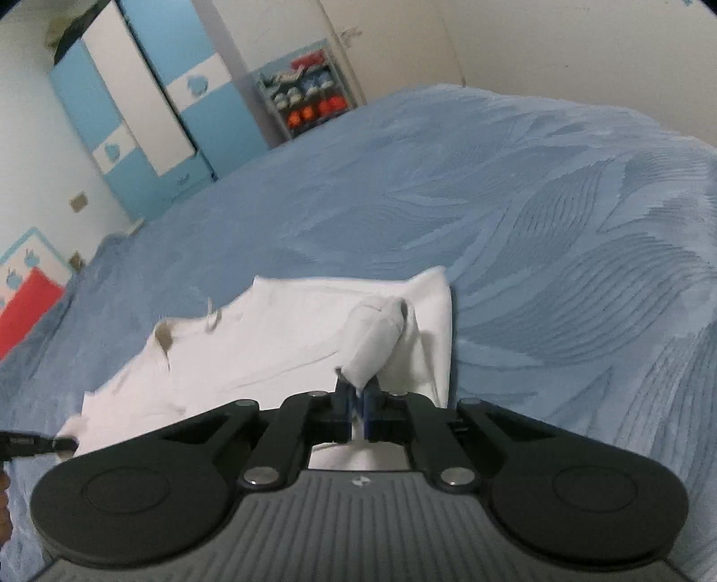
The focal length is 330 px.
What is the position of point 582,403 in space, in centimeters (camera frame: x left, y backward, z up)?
(-11.3, -14.0, -4.9)

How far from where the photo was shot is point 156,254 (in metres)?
0.730

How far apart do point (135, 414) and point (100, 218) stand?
219.3cm

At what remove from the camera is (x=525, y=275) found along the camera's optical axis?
0.697 ft

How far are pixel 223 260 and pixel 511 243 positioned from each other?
40.4 centimetres

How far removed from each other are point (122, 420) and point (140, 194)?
7.279 ft

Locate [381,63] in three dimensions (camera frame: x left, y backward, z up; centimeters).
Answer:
(-13.8, -188.6, 170.8)

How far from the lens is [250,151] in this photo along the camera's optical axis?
5.901 ft

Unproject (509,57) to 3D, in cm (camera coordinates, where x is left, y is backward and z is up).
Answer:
(-83.0, -134.8, 140.2)

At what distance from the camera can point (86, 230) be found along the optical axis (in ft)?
5.148

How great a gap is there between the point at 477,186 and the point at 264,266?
262 millimetres

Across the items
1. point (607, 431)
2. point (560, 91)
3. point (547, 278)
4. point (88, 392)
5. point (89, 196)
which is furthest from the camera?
point (89, 196)

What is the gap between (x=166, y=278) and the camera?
0.556 metres

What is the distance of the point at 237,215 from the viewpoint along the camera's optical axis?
0.606m

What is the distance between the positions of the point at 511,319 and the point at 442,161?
0.932 ft

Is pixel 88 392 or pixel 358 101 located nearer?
pixel 88 392

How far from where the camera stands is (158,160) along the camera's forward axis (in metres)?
1.732

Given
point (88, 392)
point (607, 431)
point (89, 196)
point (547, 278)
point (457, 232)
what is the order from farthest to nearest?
point (89, 196) > point (88, 392) > point (457, 232) > point (547, 278) > point (607, 431)

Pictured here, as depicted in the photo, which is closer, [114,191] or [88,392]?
[88,392]

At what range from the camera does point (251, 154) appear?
1812mm

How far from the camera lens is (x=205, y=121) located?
1.622 m

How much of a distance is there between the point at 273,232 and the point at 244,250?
0.050 meters

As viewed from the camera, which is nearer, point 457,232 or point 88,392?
point 457,232
